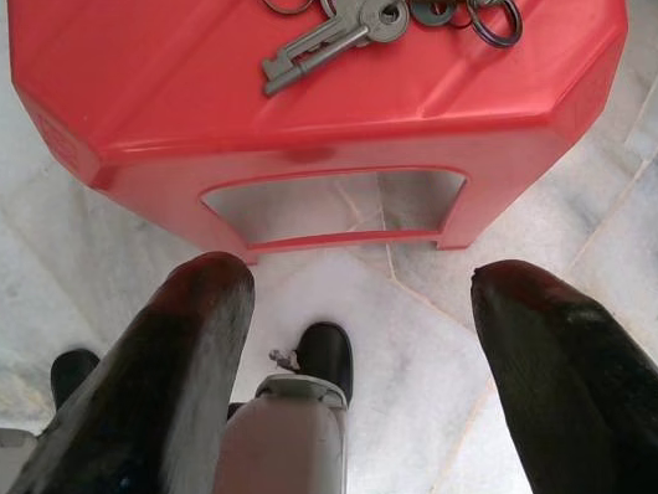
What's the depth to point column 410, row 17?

19.6 cm

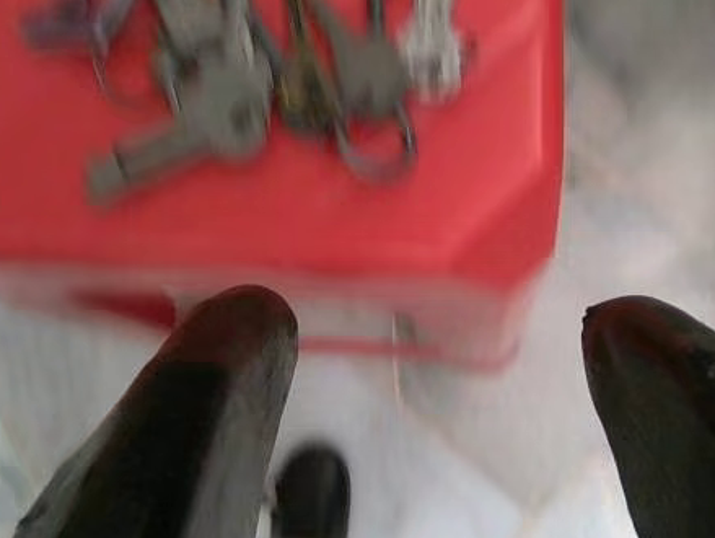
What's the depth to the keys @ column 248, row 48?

21.2 cm

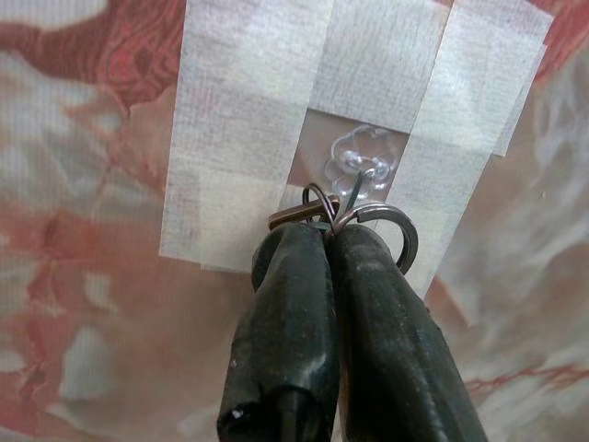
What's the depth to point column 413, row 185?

12.7 cm

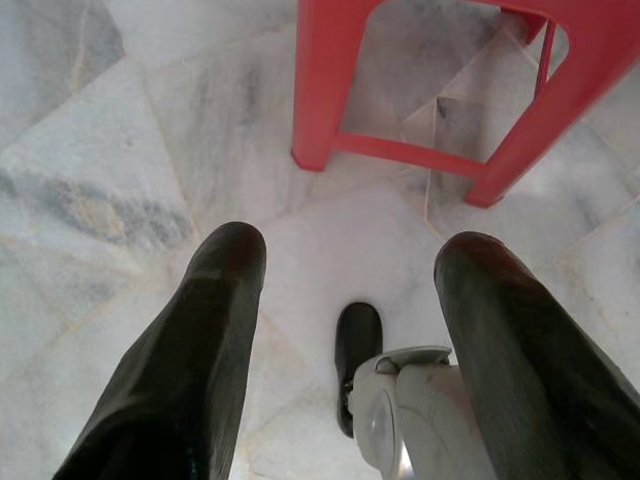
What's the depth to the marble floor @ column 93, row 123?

70.2 cm

